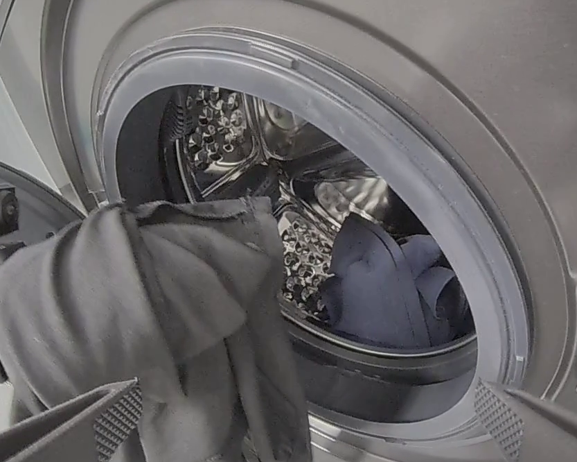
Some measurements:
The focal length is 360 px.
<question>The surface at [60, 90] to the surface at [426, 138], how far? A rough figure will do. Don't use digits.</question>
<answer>twenty-eight centimetres</answer>
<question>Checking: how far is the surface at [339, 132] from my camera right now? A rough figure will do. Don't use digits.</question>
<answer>twelve centimetres</answer>
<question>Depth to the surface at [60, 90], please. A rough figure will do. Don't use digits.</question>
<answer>twenty-five centimetres</answer>
